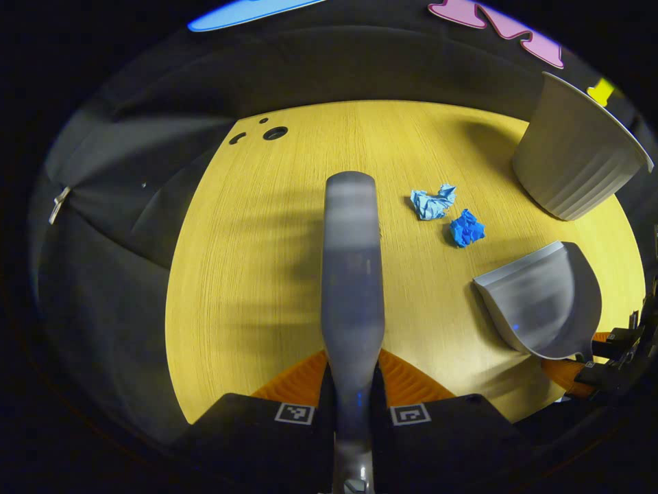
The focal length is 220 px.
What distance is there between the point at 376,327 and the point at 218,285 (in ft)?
0.779

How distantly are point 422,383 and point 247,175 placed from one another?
1.302 ft

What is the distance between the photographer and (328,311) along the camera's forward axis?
108mm

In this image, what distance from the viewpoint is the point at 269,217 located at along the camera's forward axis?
0.984 feet

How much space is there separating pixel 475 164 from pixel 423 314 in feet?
0.999

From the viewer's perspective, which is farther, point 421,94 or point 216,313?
point 421,94

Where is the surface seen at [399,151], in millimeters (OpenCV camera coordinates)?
(116, -188, 329)

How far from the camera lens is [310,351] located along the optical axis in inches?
8.44

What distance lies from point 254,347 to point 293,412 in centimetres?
18.7

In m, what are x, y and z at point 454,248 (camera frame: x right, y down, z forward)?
(0.159, 0.001, 0.245)

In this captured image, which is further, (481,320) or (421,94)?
(421,94)

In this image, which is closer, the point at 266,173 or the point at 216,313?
the point at 216,313

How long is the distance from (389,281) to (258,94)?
0.514 meters

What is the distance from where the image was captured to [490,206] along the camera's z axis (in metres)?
0.262

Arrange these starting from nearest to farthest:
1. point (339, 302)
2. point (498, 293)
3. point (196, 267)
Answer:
point (339, 302) → point (498, 293) → point (196, 267)

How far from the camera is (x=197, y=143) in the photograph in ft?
1.490

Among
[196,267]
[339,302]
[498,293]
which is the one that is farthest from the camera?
[196,267]

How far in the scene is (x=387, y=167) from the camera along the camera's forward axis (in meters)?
0.315

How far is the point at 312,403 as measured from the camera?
7.5 centimetres

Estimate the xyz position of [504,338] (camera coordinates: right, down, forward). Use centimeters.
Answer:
(20.0, 12.3, 17.3)

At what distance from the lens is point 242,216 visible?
1.015 feet

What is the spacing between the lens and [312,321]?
0.752 ft

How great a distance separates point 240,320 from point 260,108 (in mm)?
523
